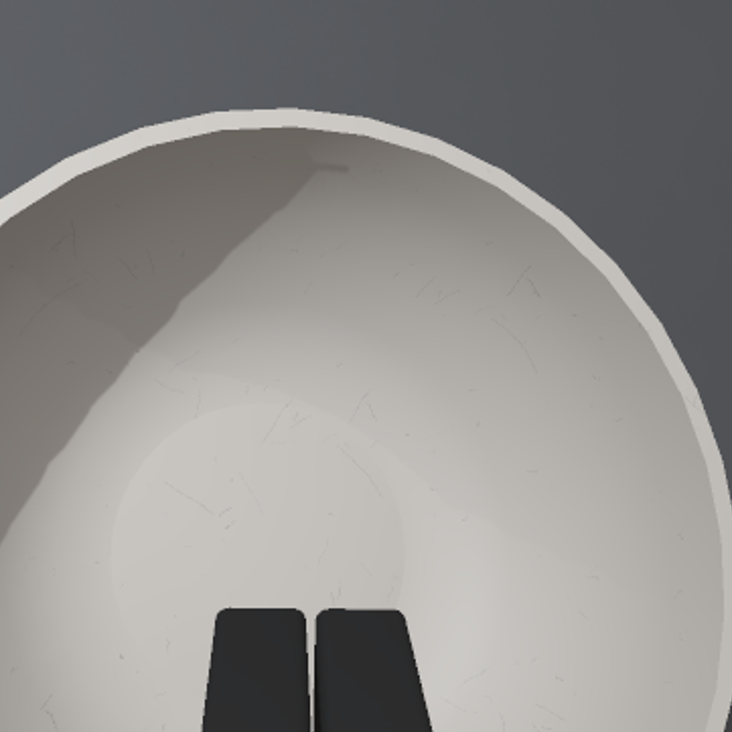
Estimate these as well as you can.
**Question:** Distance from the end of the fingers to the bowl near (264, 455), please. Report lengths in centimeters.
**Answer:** That's about 7.2 centimeters.

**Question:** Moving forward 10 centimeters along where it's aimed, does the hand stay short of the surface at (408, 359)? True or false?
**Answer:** false

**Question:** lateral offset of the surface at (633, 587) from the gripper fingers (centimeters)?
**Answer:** 5.7 centimeters to the right or so.

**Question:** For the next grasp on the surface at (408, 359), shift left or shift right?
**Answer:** I'm going with right.

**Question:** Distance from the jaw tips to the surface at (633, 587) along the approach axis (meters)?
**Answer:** About 0.051 meters.

